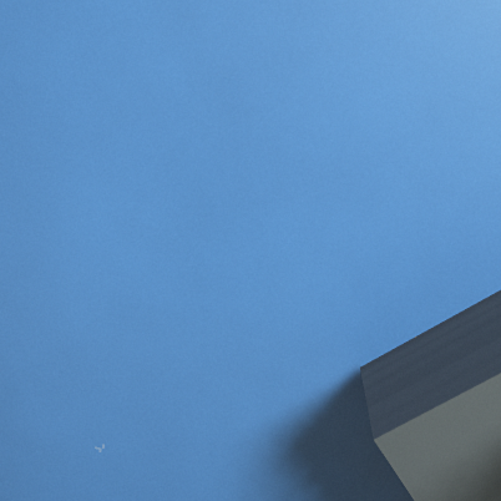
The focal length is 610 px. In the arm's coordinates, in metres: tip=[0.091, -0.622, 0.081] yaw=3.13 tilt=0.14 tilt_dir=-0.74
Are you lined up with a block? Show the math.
Block: pixel (495, 409)
Going straight down, the gripper lands at: (291, 312)
Offset right in the picture ≈ 0.039 m
Offset up in the picture ≈ -0.004 m
Picture right, in the arm's axes = (cos(yaw), sin(yaw)) = (cos(3.13), sin(3.13)) = (-1.000, 0.012)
Picture up, in the arm's axes = (-sin(yaw), cos(yaw)) = (-0.012, -1.000)
Move = offset right × picture right + offset up × picture up = 0.039 × (-1.000, 0.012) + (-0.004) × (-0.012, -1.000) = (-0.039, 0.004) m
Target = tip + move = (0.091, -0.622) + (-0.039, 0.004) = (0.052, -0.618) m
Distance to move = √((-0.039)² + 0.004²) = 0.039 m
Lined up (within 0.02 m)? 0.039 ≥ 0.02, so no
